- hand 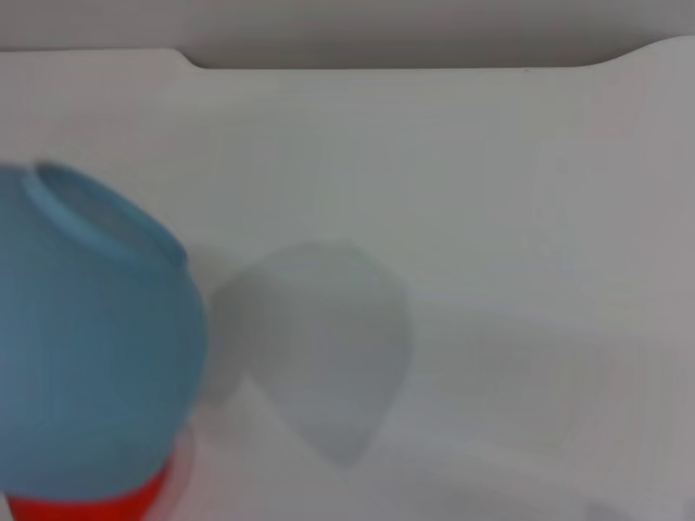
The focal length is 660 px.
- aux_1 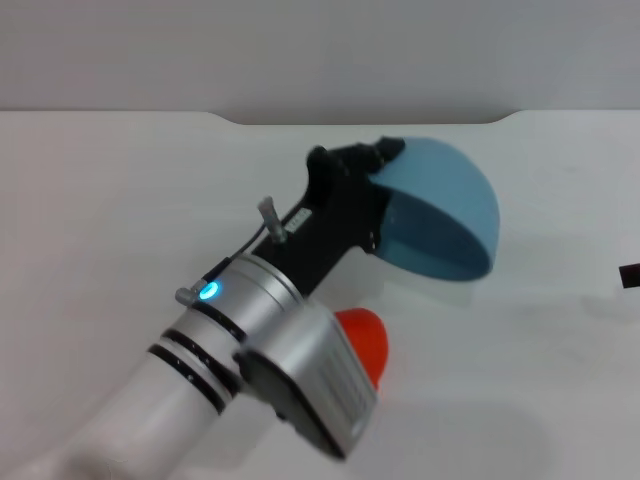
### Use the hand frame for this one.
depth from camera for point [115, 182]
It's roughly 51.7 centimeters from the lens.

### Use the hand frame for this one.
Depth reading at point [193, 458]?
Approximately 38.2 centimeters.

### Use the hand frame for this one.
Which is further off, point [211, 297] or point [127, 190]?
My answer is point [127, 190].

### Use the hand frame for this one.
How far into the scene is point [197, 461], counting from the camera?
It's 38.0 centimeters away.

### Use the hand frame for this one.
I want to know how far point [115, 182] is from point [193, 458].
Somewhere around 24.1 centimeters.

